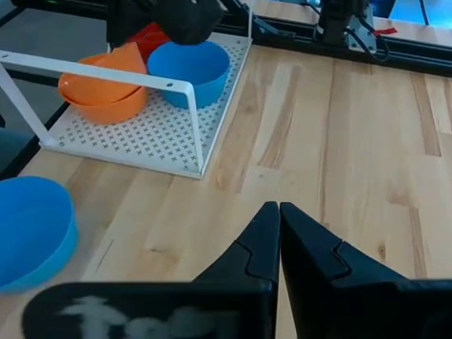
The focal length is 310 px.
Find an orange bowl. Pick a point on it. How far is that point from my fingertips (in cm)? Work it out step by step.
Where the fingertips would meet: at (285, 219), depth ≈ 10.9 cm
Orange bowl: at (112, 113), depth ≈ 41.4 cm
Forward = object depth - fingertip depth = 41.4 - 10.9 = 30.5 cm
Right of the fingertips ≈ -20.2 cm
Down from the fingertips ≈ -8.9 cm
Straight-line distance = sqrt(forward^2 + right^2 + down^2) = sqrt(30.5^2 + (-20.2)^2 + (-8.9)^2) = 37.6 cm
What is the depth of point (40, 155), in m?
0.40
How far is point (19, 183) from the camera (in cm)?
32.6
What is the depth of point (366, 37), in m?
0.55
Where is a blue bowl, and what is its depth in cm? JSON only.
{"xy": [15, 234], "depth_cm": 33.0}
